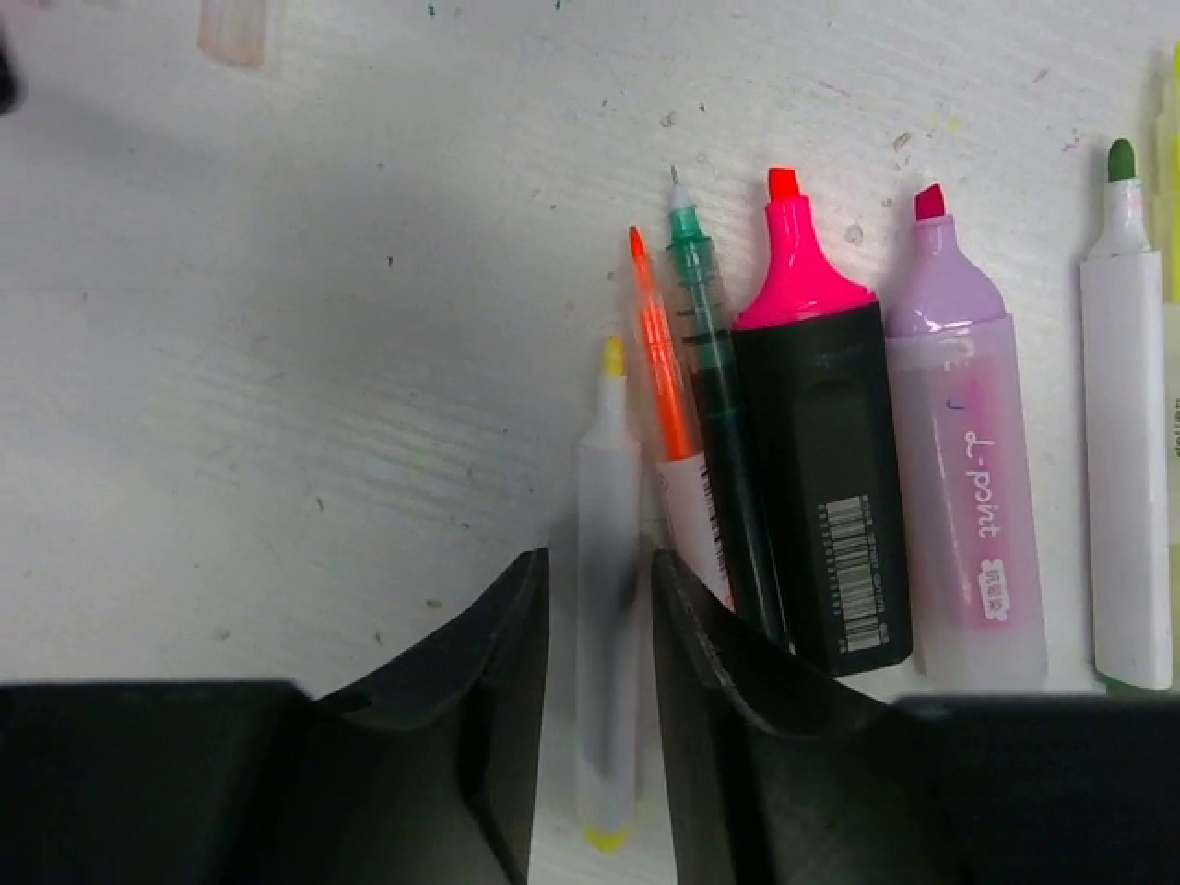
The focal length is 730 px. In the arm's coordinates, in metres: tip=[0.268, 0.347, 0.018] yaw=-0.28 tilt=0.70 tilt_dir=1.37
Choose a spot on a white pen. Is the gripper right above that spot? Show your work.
White pen: pixel (605, 554)
Where the gripper would land: (598, 537)
Error right in the picture ≈ 0.001 m
Error up in the picture ≈ -0.003 m
Picture right, in the arm's axes = (cos(yaw), sin(yaw)) = (cos(-0.28), sin(-0.28)) = (0.961, -0.276)
Picture up, in the arm's axes = (-sin(yaw), cos(yaw)) = (0.276, 0.961)
Move = error right × picture right + error up × picture up = 0.001 × (0.961, -0.276) + (-0.003) × (0.276, 0.961) = (0.000, -0.003) m
Goal = tip + move = (0.268, 0.347) + (0.000, -0.003) = (0.268, 0.344) m
Length of the move = √(0.000² + (-0.003)²) = 0.003 m
Lined up (within 0.02 m)? 0.003 < 0.02, so yes
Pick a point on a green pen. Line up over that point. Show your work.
Green pen: pixel (710, 388)
Where the gripper would land: (598, 537)
Error right in the picture ≈ 0.022 m
Error up in the picture ≈ 0.032 m
Picture right, in the arm's axes = (cos(yaw), sin(yaw)) = (cos(-0.28), sin(-0.28)) = (0.961, -0.276)
Picture up, in the arm's axes = (-sin(yaw), cos(yaw)) = (0.276, 0.961)
Move = error right × picture right + error up × picture up = 0.022 × (0.961, -0.276) + 0.032 × (0.276, 0.961) = (0.030, 0.025) m
Goal = tip + move = (0.268, 0.347) + (0.030, 0.025) = (0.298, 0.372) m
Length of the move = √(0.030² + 0.025²) = 0.039 m
Lined up to begin with (within 0.02 m)? 0.039 ≥ 0.02, so no
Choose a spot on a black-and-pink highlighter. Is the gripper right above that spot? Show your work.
Black-and-pink highlighter: pixel (825, 480)
Where the gripper would land: (598, 537)
Error right in the picture ≈ 0.043 m
Error up in the picture ≈ 0.016 m
Picture right, in the arm's axes = (cos(yaw), sin(yaw)) = (cos(-0.28), sin(-0.28)) = (0.961, -0.276)
Picture up, in the arm's axes = (-sin(yaw), cos(yaw)) = (0.276, 0.961)
Move = error right × picture right + error up × picture up = 0.043 × (0.961, -0.276) + 0.016 × (0.276, 0.961) = (0.046, 0.004) m
Goal = tip + move = (0.268, 0.347) + (0.046, 0.004) = (0.314, 0.351) m
Length of the move = √(0.046² + 0.004²) = 0.046 m
Lined up (within 0.02 m)? 0.046 ≥ 0.02, so no
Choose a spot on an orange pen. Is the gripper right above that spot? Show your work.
Orange pen: pixel (655, 351)
Where the gripper would land: (598, 537)
Error right in the picture ≈ 0.011 m
Error up in the picture ≈ 0.038 m
Picture right, in the arm's axes = (cos(yaw), sin(yaw)) = (cos(-0.28), sin(-0.28)) = (0.961, -0.276)
Picture up, in the arm's axes = (-sin(yaw), cos(yaw)) = (0.276, 0.961)
Move = error right × picture right + error up × picture up = 0.011 × (0.961, -0.276) + 0.038 × (0.276, 0.961) = (0.021, 0.033) m
Goal = tip + move = (0.268, 0.347) + (0.021, 0.033) = (0.289, 0.380) m
Length of the move = √(0.021² + 0.033²) = 0.039 m
Lined up (within 0.02 m)? 0.039 ≥ 0.02, so no
